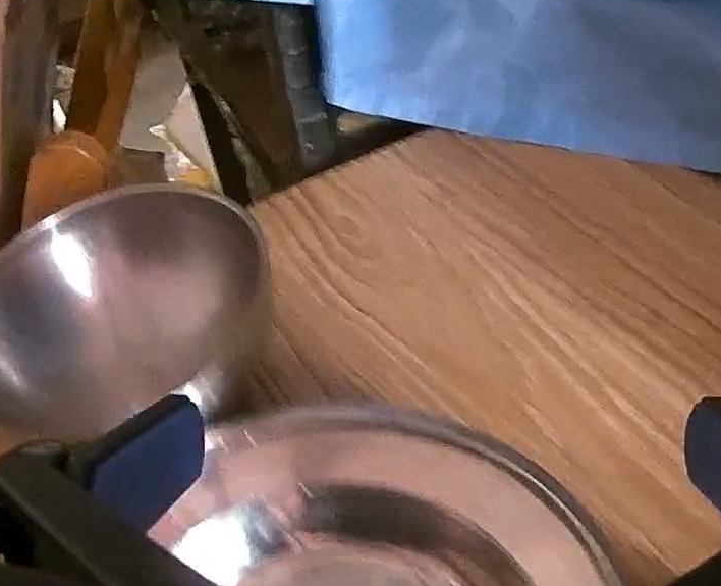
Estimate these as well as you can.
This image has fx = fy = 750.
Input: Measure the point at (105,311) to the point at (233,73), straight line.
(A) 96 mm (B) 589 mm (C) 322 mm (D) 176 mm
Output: C
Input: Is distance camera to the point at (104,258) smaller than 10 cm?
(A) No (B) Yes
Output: A
